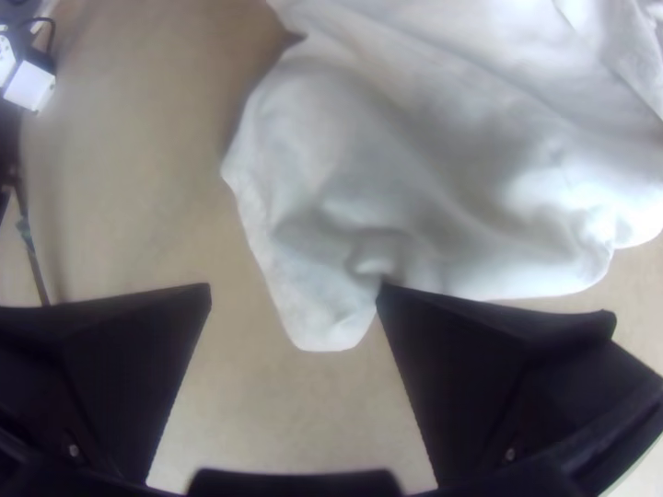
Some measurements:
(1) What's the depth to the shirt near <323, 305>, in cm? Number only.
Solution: 13.1
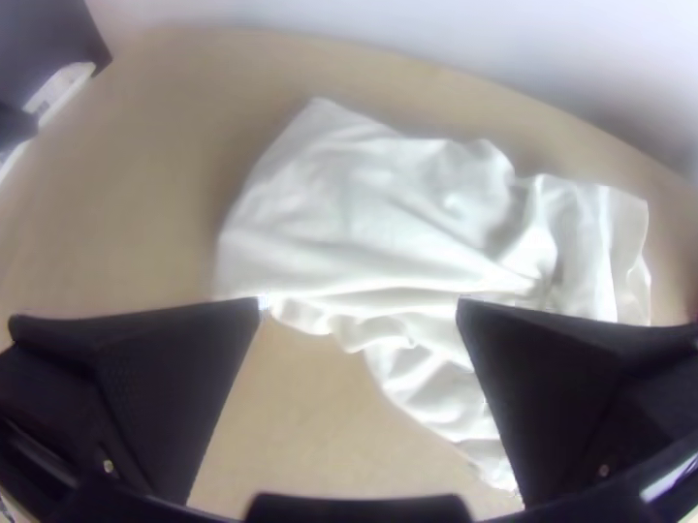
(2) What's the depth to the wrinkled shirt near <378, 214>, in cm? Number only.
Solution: 17.7
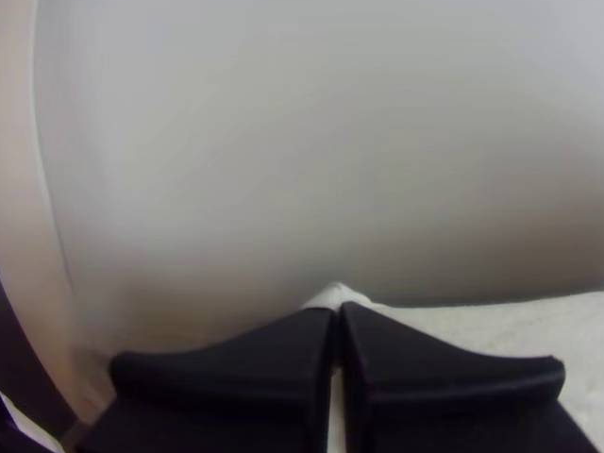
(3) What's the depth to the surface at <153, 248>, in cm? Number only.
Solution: 38.8
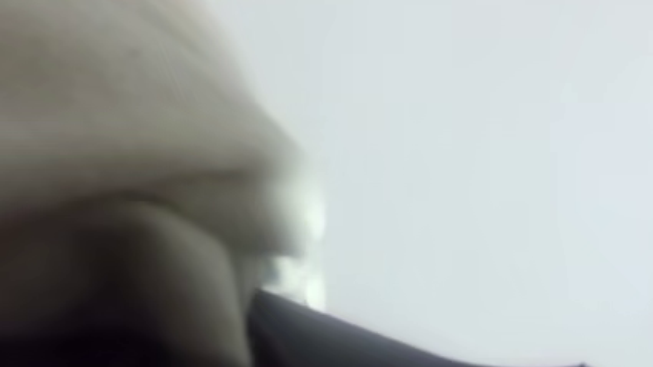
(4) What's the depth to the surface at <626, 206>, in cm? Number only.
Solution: 28.7
